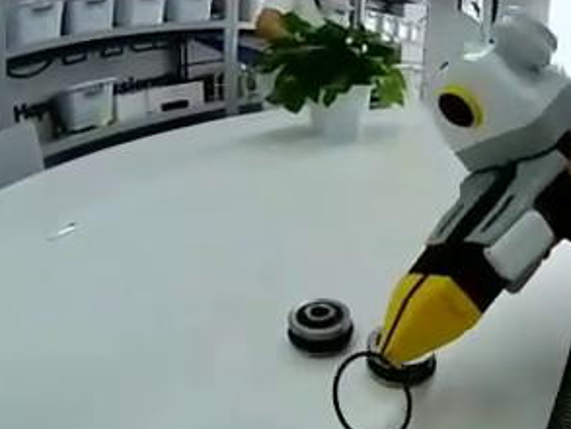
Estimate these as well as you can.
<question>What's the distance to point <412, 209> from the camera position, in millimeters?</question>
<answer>492</answer>
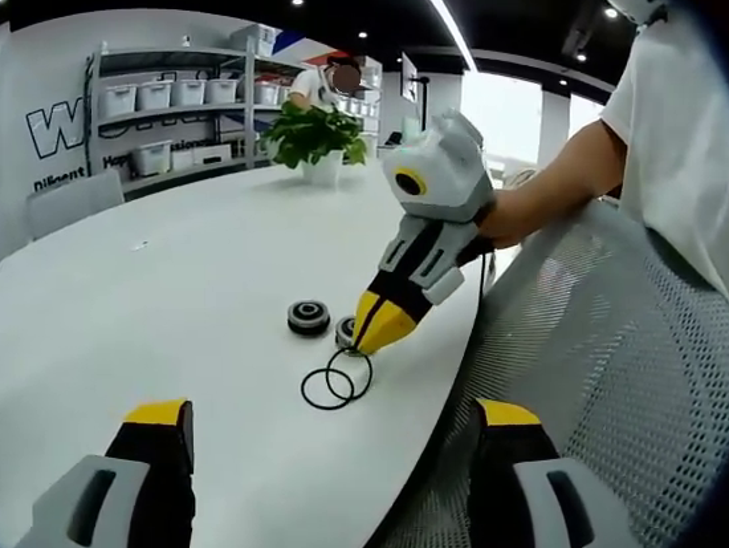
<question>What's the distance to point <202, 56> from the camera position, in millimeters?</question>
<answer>1594</answer>
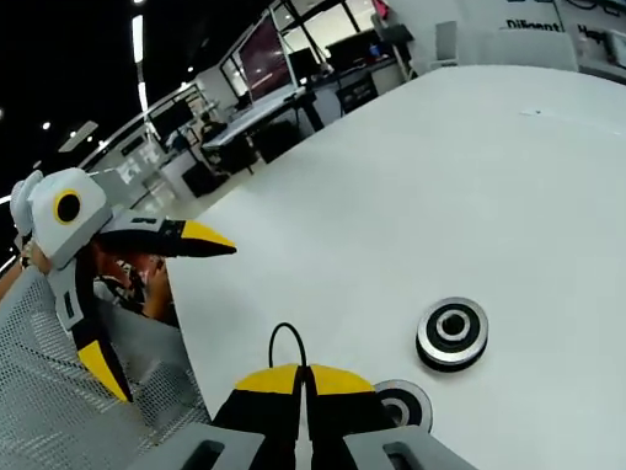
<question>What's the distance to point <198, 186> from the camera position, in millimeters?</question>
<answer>3430</answer>
